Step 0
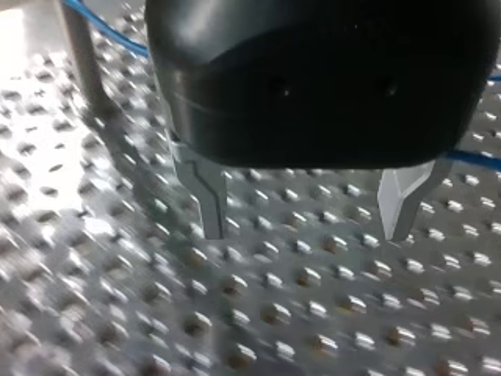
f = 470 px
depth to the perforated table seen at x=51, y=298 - 6.9 in.
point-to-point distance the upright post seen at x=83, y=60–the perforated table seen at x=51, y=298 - 4.2 in.
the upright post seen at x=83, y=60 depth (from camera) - 8.6 in.
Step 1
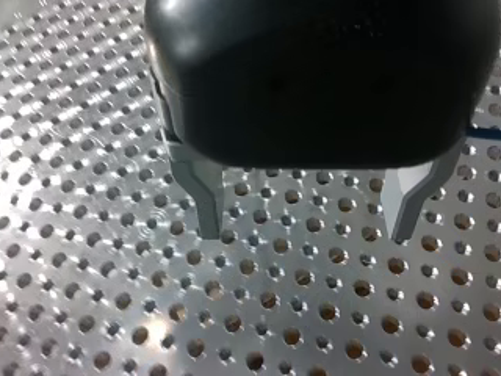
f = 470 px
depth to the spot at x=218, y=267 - 9.4 in.
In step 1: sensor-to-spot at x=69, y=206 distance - 10.6 in.
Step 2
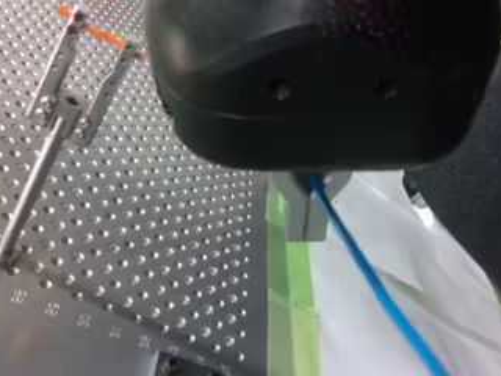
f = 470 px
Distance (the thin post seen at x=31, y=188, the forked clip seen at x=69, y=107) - 2.3 in.
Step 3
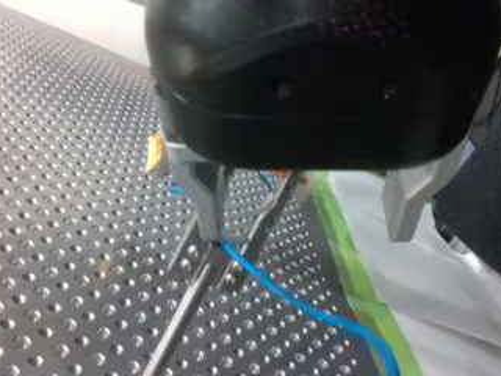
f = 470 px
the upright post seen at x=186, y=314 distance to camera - 8.1 in.
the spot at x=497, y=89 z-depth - 46.3 in.
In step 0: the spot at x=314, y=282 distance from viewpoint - 7.1 in.
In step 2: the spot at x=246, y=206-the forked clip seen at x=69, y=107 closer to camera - The forked clip seen at x=69, y=107.
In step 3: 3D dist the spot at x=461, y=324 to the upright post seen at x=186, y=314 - 16.3 in.
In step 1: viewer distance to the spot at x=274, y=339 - 8.5 in.
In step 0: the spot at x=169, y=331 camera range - 6.6 in.
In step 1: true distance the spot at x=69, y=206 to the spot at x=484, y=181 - 8.7 in.
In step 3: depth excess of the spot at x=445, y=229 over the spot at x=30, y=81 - 12.8 in.
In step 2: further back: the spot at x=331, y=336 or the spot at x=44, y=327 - The spot at x=331, y=336.
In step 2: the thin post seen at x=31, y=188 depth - 10.4 in.
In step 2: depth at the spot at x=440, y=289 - 24.8 in.
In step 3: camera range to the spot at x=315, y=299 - 16.5 in.
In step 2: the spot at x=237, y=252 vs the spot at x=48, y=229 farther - The spot at x=237, y=252.
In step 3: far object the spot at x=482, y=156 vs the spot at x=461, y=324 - The spot at x=482, y=156.
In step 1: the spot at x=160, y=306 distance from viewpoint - 9.1 in.
